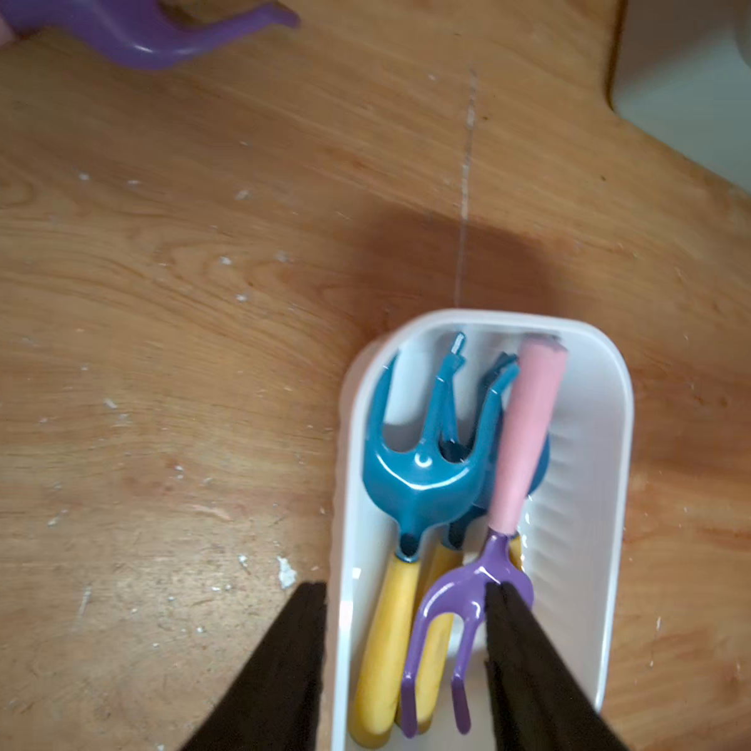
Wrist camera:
<question>How big is the gap between the gripper tips and the pink handle at (527, 429)? Reply in plain English.</question>
<answer>roughly 0.156 m</answer>
